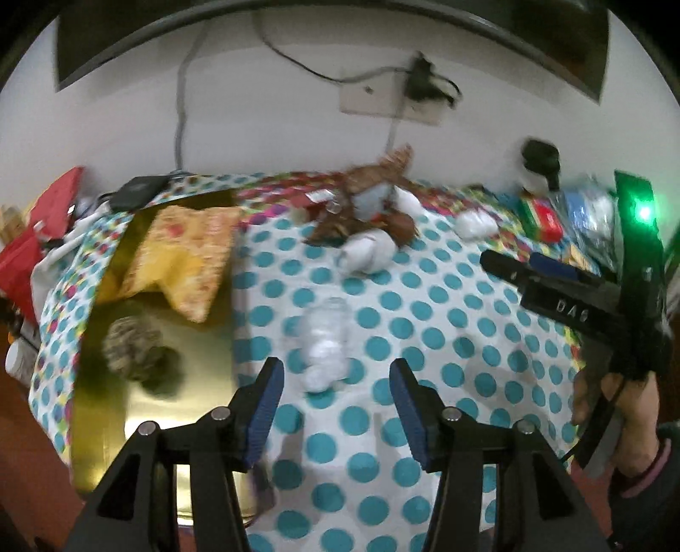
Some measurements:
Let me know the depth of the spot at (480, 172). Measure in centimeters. 42.2 centimeters.
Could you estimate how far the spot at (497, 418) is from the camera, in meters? 0.177 meters.
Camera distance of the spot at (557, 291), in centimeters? 10.9 centimeters.
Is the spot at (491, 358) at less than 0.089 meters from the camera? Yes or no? No.
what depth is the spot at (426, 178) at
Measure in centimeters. 44.2 centimeters.
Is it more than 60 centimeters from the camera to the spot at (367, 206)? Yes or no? No.
